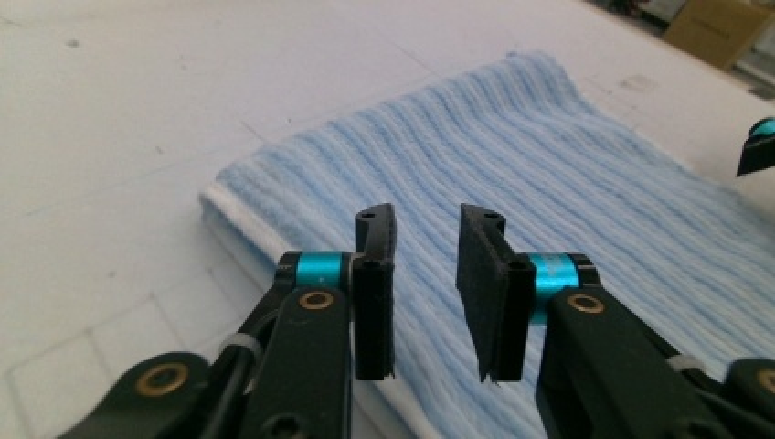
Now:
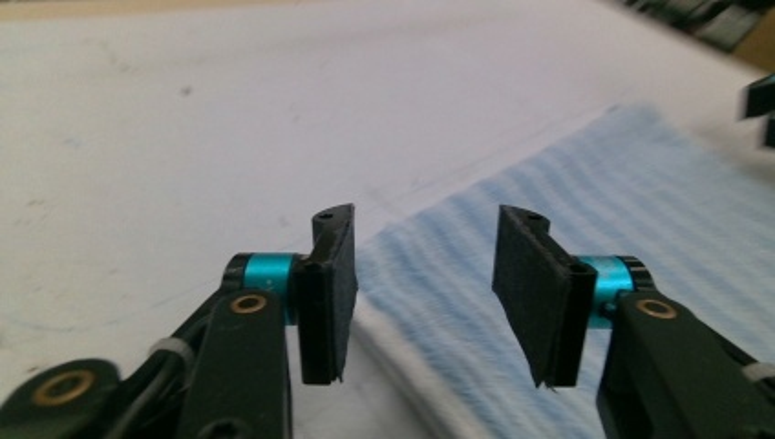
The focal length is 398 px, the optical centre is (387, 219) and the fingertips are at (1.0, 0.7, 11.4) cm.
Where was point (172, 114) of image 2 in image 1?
[57, 64]
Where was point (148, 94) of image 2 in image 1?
[32, 46]
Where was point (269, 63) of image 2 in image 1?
[162, 20]
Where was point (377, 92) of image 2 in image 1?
[268, 45]
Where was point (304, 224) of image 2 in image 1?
[177, 152]
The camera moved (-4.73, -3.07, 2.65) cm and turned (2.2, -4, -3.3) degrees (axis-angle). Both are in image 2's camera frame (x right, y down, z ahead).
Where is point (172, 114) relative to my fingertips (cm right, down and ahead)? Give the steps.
In image 1: (57, 64)
Lens distortion: small
Without the rotation = (57, 64) rotated by (-2.2, 4, 3.3) degrees = (114, 72)
Shift in x = 114 - 172 = -58 px
Pixels from centre = 114 - 387 = -273 px
Depth = (focal length * move right - pixels from centre * move ahead) / shift = (398 * (-4.73) - (-273) * 2.65) / (-58) = (-1882.54 - (-723.45)) / (-58) = -1159.09 / (-58) = 20.0 cm
Right of the camera = (x - centre x) * depth / focal length = (172 - 387) * 20.0 / 398 = -10.8 cm
Down from the camera = (y - centre y) * depth / focal length = (114 - 219) * 20.0 / 398 = -5.3 cm
Offset = (right, down, depth) - fingertips = (-10.8, -5.3, 20.0) - (1.0, 0.7, 11.4) = (-11.8, -6.0, 8.6) cm
Between the fingers? no
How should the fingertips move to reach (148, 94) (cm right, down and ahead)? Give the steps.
In image 1: (32, 46)
Lens distortion: small
Without the rotation = (32, 46) rotated by (-2.2, 4, 3.3) degrees = (93, 55)
Shift in x = 93 - 148 = -55 px
Pixels from centre = 93 - 387 = -294 px
Depth = (focal length * move right - pixels from centre * move ahead) / shift = (398 * (-4.73) - (-294) * 2.65) / (-55) = (-1882.54 - (-779.1)) / (-55) = -1103.44 / (-55) = 20.1 cm
Right of the camera = (x - centre x) * depth / focal length = (148 - 387) * 20.1 / 398 = -12.1 cm
Down from the camera = (y - centre y) * depth / focal length = (94 - 219) * 20.1 / 398 = -6.3 cm
Offset = (right, down, depth) - fingertips = (-12.1, -6.3, 20.1) - (1.0, 0.7, 11.4) = (-13.1, -7.0, 8.7) cm
Between the fingers? no
